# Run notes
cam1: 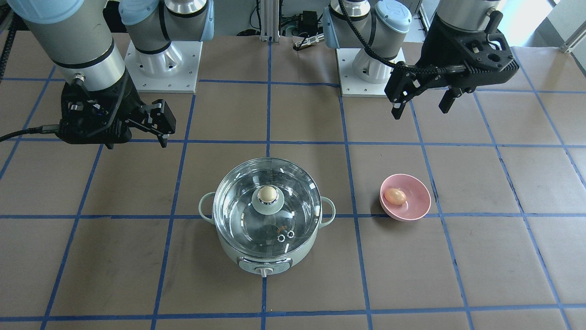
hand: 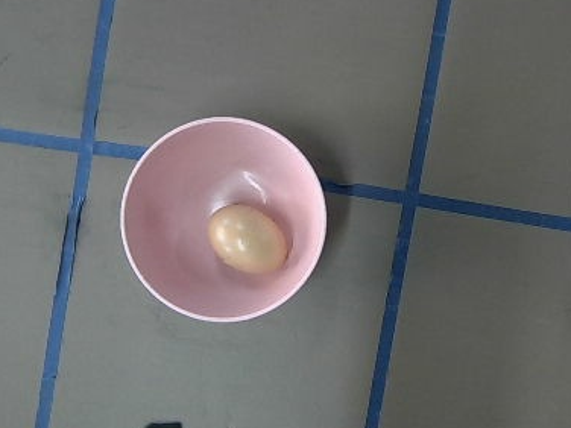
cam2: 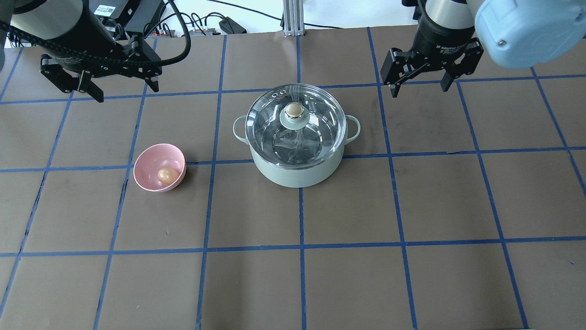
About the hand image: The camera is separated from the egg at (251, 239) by 48.2 cm.
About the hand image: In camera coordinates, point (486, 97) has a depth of 49.9 cm.
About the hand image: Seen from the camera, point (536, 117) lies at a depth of 49.7 cm.
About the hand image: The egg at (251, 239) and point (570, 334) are 24.4 cm apart.
